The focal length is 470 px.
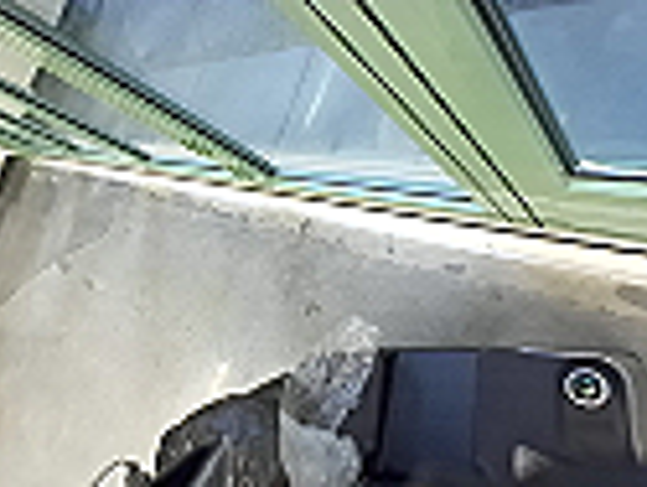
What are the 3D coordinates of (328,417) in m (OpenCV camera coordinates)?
(0.009, 0.301, 0.811)

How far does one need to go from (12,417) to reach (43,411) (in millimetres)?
357

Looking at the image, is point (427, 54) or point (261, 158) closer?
point (427, 54)

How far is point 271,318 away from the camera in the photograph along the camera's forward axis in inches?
59.68

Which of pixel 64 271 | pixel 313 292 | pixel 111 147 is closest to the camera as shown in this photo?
pixel 313 292

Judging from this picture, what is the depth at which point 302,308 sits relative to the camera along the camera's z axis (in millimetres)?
1446

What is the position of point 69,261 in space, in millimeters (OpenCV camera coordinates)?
(-1463, 105, 2658)

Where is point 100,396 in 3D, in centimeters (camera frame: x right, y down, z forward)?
(-97.2, 66.9, 201.6)

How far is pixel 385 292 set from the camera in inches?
50.27

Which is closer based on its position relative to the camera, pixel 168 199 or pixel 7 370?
pixel 168 199

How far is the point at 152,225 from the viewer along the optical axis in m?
2.190

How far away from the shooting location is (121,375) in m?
1.968

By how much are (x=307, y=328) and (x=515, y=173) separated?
2.572 feet

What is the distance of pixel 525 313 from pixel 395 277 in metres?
0.344

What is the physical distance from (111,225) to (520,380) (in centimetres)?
224.3

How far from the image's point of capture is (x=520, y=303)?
3.446 ft

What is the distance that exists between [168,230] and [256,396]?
4.715 ft

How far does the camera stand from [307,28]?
575 mm

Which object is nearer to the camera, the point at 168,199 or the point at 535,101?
the point at 535,101

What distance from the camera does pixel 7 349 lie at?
2.820m

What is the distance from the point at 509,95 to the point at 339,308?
857 millimetres

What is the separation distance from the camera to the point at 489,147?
777 mm

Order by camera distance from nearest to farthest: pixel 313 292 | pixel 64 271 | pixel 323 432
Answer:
pixel 323 432, pixel 313 292, pixel 64 271
